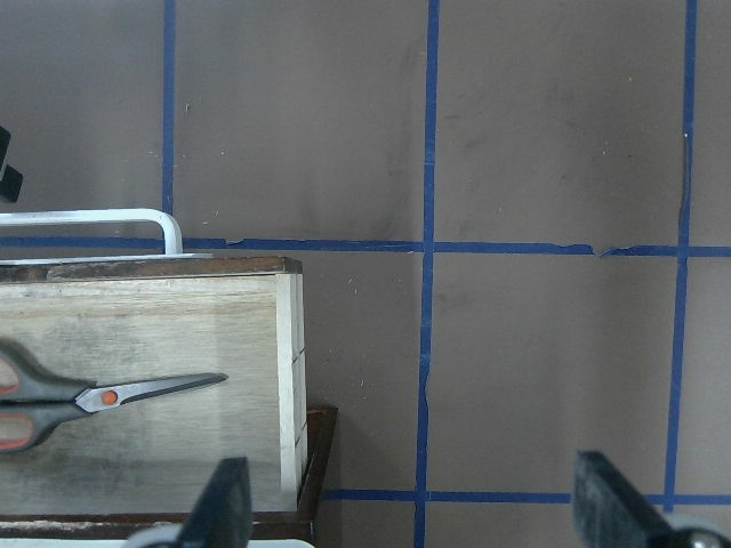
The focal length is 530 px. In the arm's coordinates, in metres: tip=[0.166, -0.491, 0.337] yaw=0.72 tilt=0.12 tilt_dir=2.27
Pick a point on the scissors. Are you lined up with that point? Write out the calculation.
Scissors: pixel (39, 400)
Where the gripper would land: (383, 340)
Error right in the image ≈ -0.246 m
Error up in the image ≈ -0.022 m
Image right, in the arm's axes = (cos(yaw), sin(yaw)) = (cos(0.72), sin(0.72)) = (0.752, 0.659)
Image up, in the arm's axes = (-sin(yaw), cos(yaw)) = (-0.659, 0.752)
Move = error right × image right + error up × image up = -0.246 × (0.752, 0.659) + (-0.022) × (-0.659, 0.752) = (-0.170, -0.179) m
New position = tip + move = (0.166, -0.491) + (-0.170, -0.179) = (-0.004, -0.670) m
Distance to move = √((-0.170)² + (-0.179)²) = 0.247 m
Lined up (within 0.02 m)? 0.247 ≥ 0.02, so no
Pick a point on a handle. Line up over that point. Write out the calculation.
Handle: pixel (26, 422)
Where the gripper would land: (383, 340)
Error right in the image ≈ -0.252 m
Error up in the image ≈ -0.037 m
Image right, in the arm's axes = (cos(yaw), sin(yaw)) = (cos(0.72), sin(0.72)) = (0.752, 0.659)
Image up, in the arm's axes = (-sin(yaw), cos(yaw)) = (-0.659, 0.752)
Move = error right × image right + error up × image up = -0.252 × (0.752, 0.659) + (-0.037) × (-0.659, 0.752) = (-0.165, -0.194) m
New position = tip + move = (0.166, -0.491) + (-0.165, -0.194) = (0.001, -0.685) m
Distance to move = √((-0.165)² + (-0.194)²) = 0.255 m
Already lined up (within 0.02 m)? 0.255 ≥ 0.02, so no
